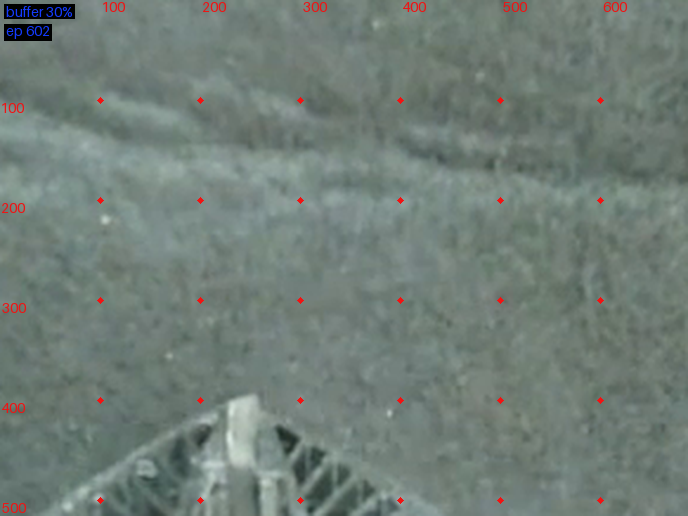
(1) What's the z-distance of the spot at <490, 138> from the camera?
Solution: 0.144 meters.
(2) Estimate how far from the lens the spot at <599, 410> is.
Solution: 0.137 meters.
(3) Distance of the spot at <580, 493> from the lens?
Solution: 0.135 meters.
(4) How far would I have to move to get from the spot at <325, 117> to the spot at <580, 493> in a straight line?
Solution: 0.059 meters.
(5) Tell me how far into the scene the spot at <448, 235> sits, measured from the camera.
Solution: 0.138 meters.
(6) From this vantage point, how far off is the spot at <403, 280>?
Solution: 0.138 meters.
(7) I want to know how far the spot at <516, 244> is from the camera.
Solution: 0.139 meters.
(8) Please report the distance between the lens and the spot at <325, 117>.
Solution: 0.144 meters.
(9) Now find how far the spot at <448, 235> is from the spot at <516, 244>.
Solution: 0.009 meters.
